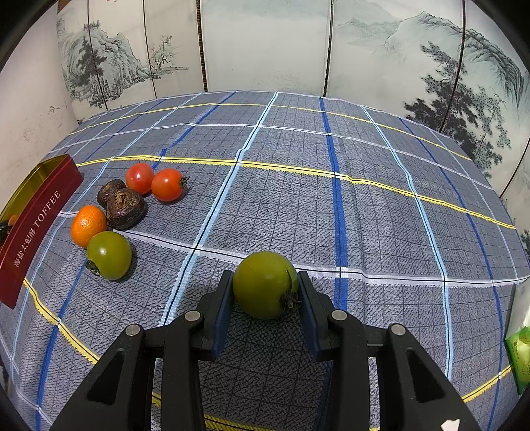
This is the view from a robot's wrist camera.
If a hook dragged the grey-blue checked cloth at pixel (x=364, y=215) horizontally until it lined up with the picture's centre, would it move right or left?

Left.

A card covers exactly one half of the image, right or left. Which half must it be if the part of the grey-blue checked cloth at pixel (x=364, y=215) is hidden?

Right.

